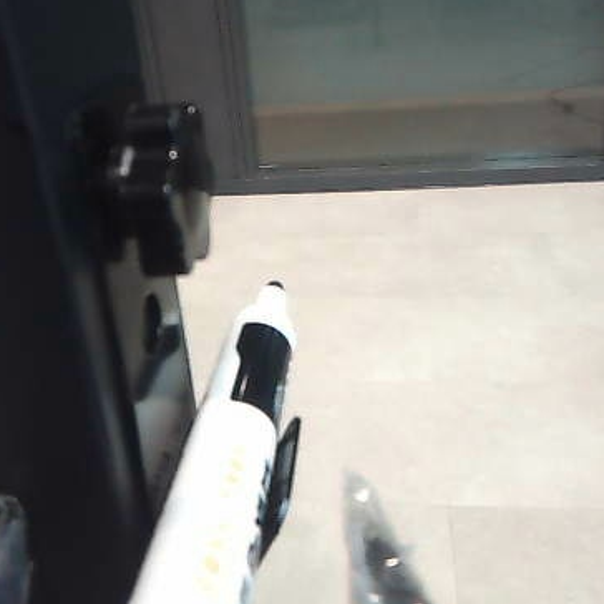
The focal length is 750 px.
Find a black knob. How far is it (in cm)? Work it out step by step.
Location: (158, 170)
Edge pixels: (159, 105), (159, 274)
Size in pixels = 274 − 105 = 169 px
Physical size ≈ 2.1 cm
Depth = focal length × physical size ÷ size in pixels = 750 × 2.1 ÷ 169 = 9.3 cm
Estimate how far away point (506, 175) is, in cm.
213.7
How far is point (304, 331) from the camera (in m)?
1.61
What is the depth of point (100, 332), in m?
0.09
